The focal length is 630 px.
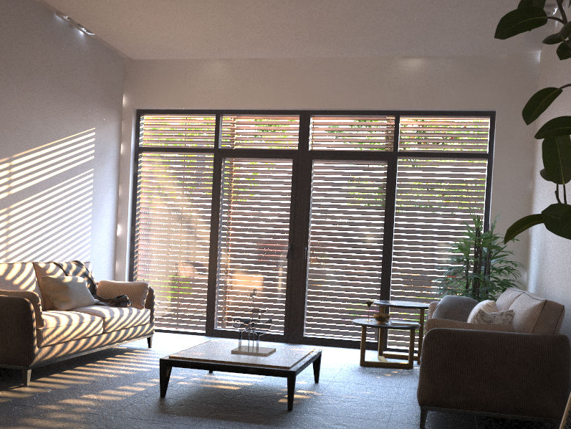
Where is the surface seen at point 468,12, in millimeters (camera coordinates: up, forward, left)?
(1846, 5980, -1681)

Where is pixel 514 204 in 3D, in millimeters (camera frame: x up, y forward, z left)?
(111, 7278, -2638)

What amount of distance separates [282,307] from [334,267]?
837 mm

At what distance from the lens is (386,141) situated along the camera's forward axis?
7.85 m

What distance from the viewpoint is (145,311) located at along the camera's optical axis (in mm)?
6788

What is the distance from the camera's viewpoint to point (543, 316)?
13.4 feet

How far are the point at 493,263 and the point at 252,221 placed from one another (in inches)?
118

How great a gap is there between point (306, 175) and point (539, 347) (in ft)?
14.5

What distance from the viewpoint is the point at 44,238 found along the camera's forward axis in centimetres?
686

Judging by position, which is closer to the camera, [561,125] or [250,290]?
[561,125]

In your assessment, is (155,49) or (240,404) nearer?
(240,404)

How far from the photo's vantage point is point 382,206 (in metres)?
7.80

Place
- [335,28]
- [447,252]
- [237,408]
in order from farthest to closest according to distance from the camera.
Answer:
[447,252] > [335,28] > [237,408]

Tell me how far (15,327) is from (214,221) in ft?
11.9

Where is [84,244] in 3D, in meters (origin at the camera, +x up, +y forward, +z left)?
(-0.36, 7.64, 2.40)

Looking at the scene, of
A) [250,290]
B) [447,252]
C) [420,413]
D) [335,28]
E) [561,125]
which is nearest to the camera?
[561,125]

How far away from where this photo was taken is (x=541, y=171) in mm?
2411

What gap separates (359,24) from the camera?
6437 mm

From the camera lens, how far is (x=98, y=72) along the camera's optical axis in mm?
7902

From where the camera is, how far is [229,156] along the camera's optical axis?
8.22 m

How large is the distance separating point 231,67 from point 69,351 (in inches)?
168

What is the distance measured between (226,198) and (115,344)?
2714 millimetres
